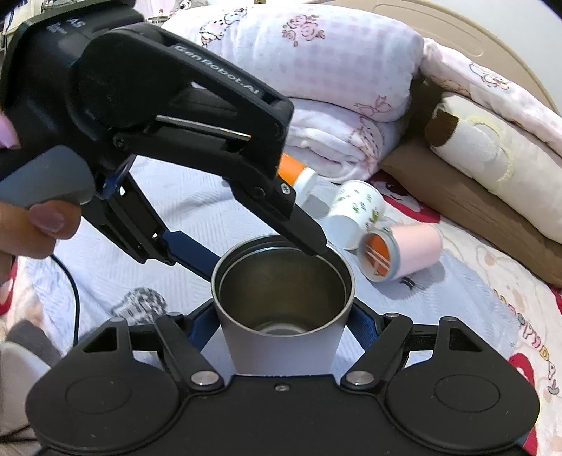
What's the depth of the point at (96, 85) in this frame (centimetres)? Answer in JSON.
Answer:
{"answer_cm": 6}
What's the range from the camera to the point at (400, 196) (centimetres)? Answer in JSON.
Answer:
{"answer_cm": 52}
Estimate the camera's range to the point at (414, 89). (in centimetres) Answer in JSON.
Answer:
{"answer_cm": 46}
Which one is more in the foreground, the point at (128, 302) or the point at (309, 227)? Answer in JSON.
Answer:
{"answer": "point at (309, 227)"}
Estimate the distance that separates the point at (96, 85) and the point at (227, 40). (in centimetres) Answer in JSON.
Answer:
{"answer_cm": 50}
For this photo, is the point at (231, 72) or the point at (227, 40) closer to the camera? Answer in JSON.
Answer:
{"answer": "point at (231, 72)"}
what's the real distance the point at (309, 227) to the point at (231, 72)
(in centimetres) Answer in JSON.
Answer:
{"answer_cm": 8}
